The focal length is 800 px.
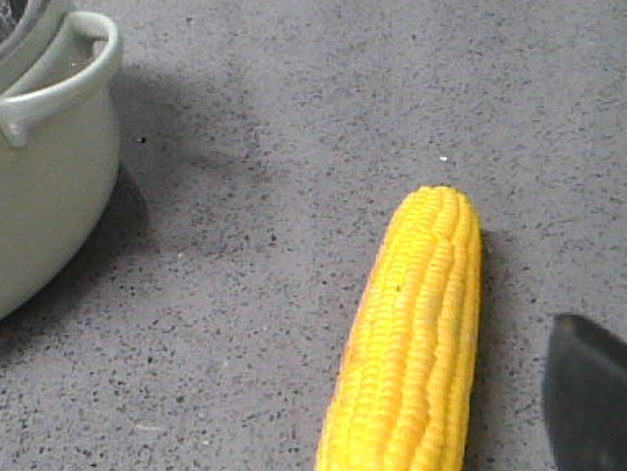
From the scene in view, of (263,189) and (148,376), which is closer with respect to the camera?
(148,376)

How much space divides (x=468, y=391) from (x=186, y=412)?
0.387 ft

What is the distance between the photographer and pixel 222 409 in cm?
34.5

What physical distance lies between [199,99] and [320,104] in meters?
0.080

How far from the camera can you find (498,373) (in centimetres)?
34.6

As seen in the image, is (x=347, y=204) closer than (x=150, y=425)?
No

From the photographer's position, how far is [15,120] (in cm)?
31.8

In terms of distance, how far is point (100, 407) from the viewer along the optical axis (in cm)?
35.0

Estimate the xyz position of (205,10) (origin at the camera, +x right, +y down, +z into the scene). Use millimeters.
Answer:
(-79, -167, 581)

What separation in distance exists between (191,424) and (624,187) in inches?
9.41

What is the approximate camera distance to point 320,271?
39.3cm

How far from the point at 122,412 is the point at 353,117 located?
0.722ft

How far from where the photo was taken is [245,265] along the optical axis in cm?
40.1

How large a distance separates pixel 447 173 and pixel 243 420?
175 millimetres

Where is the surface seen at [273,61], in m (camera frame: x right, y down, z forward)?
(-0.026, -0.116, 0.526)

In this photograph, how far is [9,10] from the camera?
1.362 feet

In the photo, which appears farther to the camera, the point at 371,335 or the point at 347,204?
the point at 347,204

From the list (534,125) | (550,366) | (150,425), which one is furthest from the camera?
(534,125)

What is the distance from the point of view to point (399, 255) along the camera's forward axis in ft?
1.099

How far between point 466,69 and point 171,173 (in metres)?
0.192

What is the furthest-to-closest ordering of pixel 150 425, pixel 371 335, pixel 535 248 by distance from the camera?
pixel 535 248, pixel 150 425, pixel 371 335

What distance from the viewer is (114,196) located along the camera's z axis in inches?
17.57

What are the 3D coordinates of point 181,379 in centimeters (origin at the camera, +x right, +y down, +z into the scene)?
(-5.8, 6.3, 35.7)
